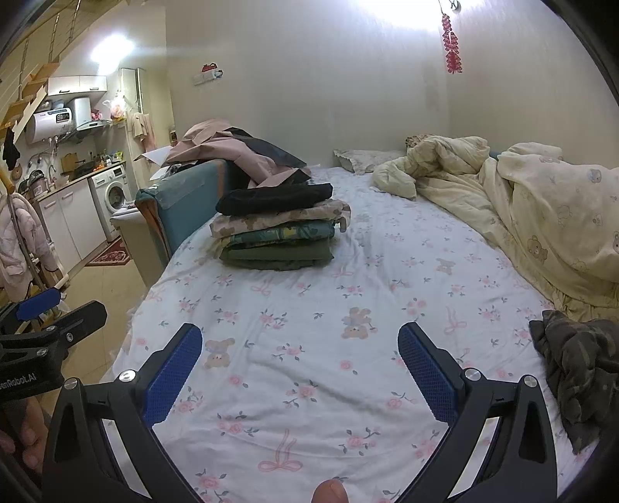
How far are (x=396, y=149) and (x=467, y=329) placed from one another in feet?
5.08

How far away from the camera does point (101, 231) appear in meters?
1.91

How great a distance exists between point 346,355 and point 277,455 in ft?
0.60

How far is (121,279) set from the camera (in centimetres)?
143.7

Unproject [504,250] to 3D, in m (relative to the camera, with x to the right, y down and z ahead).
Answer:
(0.577, -0.024, 0.494)

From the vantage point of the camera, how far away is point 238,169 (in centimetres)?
105.6

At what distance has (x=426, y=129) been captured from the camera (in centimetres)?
139.5

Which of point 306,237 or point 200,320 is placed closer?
point 200,320

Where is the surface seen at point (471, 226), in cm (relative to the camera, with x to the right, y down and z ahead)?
(56.3, -10.4, 63.7)

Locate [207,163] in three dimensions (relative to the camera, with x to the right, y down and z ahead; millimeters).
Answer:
(-373, -381, 846)

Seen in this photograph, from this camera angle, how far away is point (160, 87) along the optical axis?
2.27 meters

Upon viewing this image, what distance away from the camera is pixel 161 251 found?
1.993 feet

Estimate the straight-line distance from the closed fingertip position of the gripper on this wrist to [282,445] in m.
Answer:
0.21

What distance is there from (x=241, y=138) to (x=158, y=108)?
2.58 metres

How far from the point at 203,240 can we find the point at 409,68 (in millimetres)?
1746

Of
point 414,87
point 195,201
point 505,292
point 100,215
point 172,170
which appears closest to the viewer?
point 505,292

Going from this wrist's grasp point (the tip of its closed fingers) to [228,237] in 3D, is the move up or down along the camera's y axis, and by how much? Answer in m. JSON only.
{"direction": "up", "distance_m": 0.087}

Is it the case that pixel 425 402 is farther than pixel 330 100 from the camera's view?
No

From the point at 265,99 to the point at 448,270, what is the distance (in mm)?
1538

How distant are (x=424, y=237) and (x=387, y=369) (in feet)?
1.44

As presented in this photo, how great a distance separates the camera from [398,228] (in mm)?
667

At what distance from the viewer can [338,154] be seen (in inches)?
60.16

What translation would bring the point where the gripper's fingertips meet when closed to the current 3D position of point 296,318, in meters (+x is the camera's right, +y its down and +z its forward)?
(-0.010, 0.070, 0.286)

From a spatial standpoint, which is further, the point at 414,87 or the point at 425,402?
the point at 414,87

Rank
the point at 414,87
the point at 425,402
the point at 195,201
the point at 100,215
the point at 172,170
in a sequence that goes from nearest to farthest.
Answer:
1. the point at 425,402
2. the point at 195,201
3. the point at 172,170
4. the point at 414,87
5. the point at 100,215

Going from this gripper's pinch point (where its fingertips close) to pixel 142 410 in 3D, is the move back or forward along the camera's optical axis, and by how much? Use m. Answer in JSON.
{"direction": "back", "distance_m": 0.074}

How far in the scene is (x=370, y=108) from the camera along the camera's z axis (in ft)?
4.49
